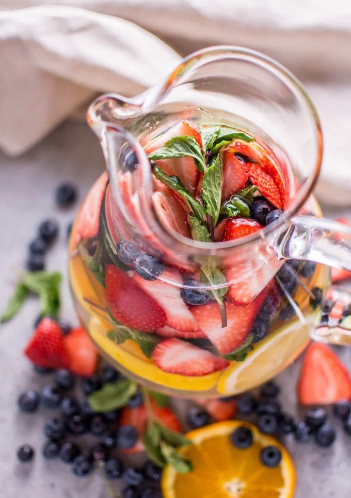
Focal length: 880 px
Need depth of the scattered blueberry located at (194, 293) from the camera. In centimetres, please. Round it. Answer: 44 cm.
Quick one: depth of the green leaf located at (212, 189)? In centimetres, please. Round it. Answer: 45 cm.
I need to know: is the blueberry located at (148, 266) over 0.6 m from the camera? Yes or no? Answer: No.
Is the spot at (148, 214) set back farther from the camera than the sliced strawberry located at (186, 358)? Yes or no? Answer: No.
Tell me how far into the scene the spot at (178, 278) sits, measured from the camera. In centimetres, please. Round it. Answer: 44 cm.
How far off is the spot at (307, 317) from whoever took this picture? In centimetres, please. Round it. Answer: 51 cm.
